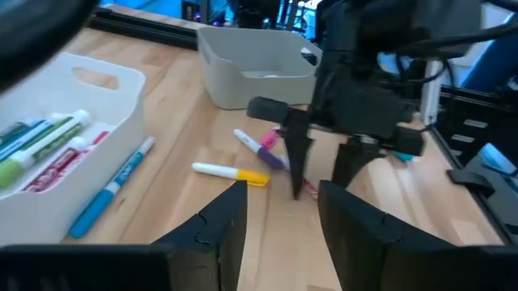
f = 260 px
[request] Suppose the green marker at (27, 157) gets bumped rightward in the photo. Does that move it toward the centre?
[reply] Yes.
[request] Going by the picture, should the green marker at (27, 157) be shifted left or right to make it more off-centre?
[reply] Left.
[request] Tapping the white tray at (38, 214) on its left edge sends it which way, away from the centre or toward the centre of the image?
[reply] Toward the centre.
